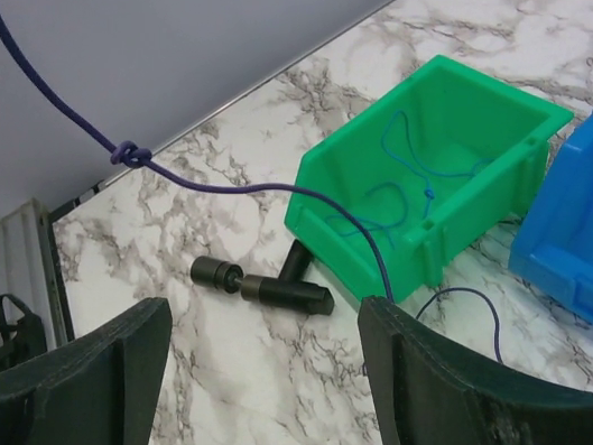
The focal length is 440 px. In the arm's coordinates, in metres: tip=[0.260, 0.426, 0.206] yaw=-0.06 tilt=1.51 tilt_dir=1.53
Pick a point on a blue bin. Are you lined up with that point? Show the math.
Blue bin: at (591, 239)
Where the gripper would land, going straight down: (359, 438)
Offset right in the picture ≈ 0.180 m
Offset up in the picture ≈ 0.116 m
Picture right, in the arm's axes = (cos(yaw), sin(yaw)) = (cos(-0.06), sin(-0.06)) = (0.998, -0.060)
Picture up, in the arm's axes = (-sin(yaw), cos(yaw)) = (0.060, 0.998)
Move = offset right × picture right + offset up × picture up = 0.180 × (0.998, -0.060) + 0.116 × (0.060, 0.998) = (0.187, 0.105) m
Goal = tip + move = (0.260, 0.426) + (0.187, 0.105) = (0.447, 0.531) m
Distance to move = √(0.187² + 0.105²) = 0.214 m
Lined up (within 0.02 m)? 0.214 ≥ 0.02, so no
